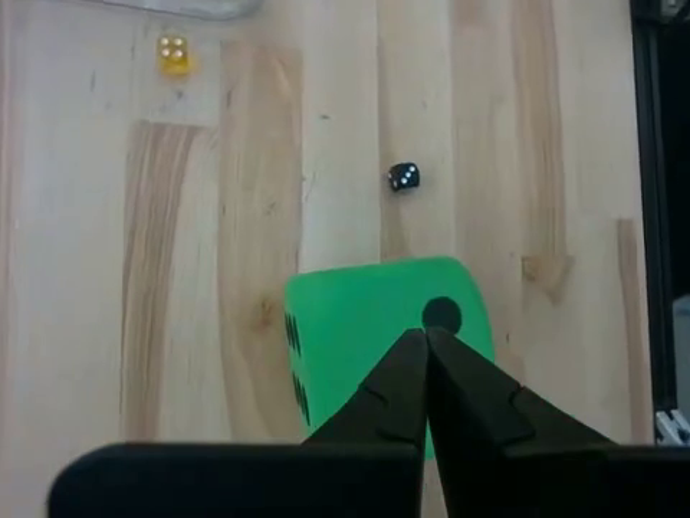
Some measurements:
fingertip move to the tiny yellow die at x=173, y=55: 4.7 in left / 2.9 in up / 6.4 in forward
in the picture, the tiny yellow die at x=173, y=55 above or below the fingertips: above
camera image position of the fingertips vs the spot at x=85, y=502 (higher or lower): higher
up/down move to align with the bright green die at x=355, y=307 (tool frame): 0.8 in down
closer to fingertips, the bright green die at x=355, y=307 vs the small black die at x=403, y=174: the bright green die
